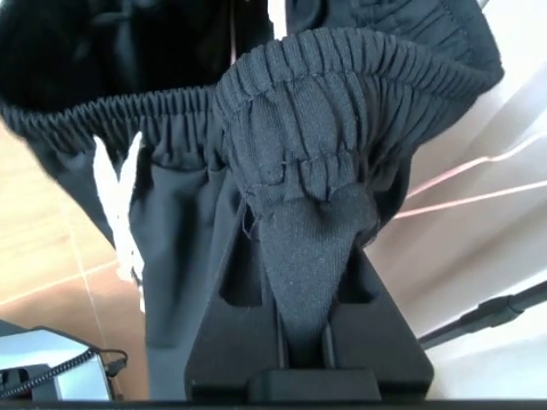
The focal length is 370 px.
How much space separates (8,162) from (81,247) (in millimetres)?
451

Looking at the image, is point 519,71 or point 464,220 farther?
point 464,220

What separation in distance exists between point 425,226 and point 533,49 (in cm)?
43.8

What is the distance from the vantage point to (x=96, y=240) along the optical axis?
122.7 cm

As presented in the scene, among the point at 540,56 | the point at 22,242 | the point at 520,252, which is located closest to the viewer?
the point at 540,56

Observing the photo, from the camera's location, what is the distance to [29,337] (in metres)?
0.828

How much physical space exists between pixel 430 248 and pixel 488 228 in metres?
0.177

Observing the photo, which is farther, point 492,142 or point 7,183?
point 7,183

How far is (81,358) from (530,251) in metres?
0.961

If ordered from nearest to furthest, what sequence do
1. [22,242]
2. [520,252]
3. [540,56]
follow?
[540,56] → [520,252] → [22,242]

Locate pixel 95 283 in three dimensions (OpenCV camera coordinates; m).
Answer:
(-0.579, 0.253, 1.159)

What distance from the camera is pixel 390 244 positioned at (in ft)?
3.365

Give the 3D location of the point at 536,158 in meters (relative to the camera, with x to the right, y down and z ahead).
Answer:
(0.421, -0.074, 0.602)

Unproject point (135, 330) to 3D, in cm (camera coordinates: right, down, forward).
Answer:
(-43.1, 39.2, 111.8)

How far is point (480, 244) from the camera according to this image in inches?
30.10

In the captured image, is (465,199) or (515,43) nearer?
(515,43)

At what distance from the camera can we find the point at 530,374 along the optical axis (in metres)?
0.829

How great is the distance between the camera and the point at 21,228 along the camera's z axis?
1182mm

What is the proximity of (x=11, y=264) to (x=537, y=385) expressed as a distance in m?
1.457

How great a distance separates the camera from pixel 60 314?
1084 mm

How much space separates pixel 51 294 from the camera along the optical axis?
110.7 centimetres

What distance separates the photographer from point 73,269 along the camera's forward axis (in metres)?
1.162

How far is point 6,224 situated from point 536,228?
4.758 ft
